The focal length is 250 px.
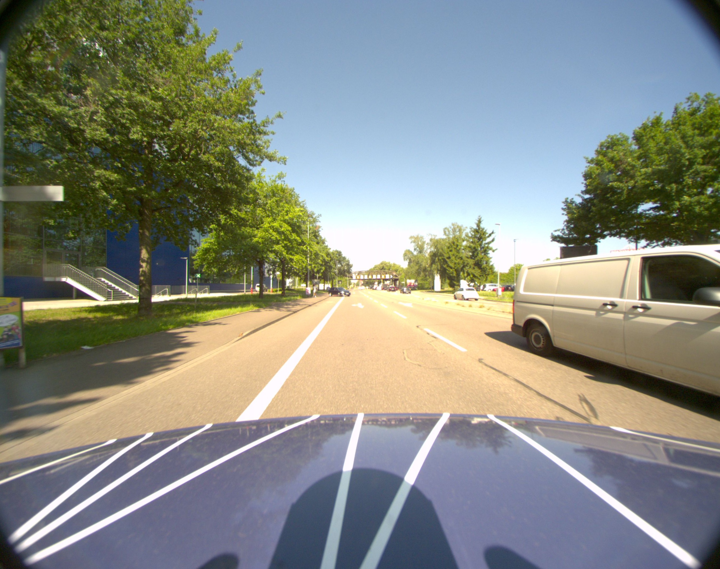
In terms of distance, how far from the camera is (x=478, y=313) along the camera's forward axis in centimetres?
1259

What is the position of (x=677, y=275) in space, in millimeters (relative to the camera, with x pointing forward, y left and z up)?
(3824, -4777, 176)

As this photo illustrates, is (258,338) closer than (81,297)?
Yes

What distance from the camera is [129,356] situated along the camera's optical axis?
19.2ft

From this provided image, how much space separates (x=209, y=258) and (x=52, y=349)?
2000 cm

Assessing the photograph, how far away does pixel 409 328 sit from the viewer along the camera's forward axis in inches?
372

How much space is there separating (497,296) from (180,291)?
40.3 metres

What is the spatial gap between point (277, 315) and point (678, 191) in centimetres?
2325

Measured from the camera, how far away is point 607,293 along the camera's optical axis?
3.69 m

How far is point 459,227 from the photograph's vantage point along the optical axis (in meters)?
56.6

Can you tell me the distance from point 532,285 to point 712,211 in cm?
1645

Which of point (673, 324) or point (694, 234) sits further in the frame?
point (694, 234)

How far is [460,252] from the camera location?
171ft

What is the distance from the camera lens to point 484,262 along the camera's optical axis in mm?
43050

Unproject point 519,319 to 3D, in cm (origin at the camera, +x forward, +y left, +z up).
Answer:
(552, -345, -69)

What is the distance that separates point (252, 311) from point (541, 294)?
556 inches

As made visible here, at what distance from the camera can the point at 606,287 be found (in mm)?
3810

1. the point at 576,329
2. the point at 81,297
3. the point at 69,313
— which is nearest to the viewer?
the point at 576,329

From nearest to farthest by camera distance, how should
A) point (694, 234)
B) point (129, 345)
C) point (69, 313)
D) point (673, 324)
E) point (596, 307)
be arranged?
point (673, 324), point (596, 307), point (129, 345), point (69, 313), point (694, 234)

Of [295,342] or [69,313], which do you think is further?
[69,313]

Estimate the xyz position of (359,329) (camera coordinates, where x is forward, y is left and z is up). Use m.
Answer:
(9.47, 0.09, -1.59)

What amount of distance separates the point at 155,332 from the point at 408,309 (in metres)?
12.7

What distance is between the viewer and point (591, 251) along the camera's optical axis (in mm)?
19512
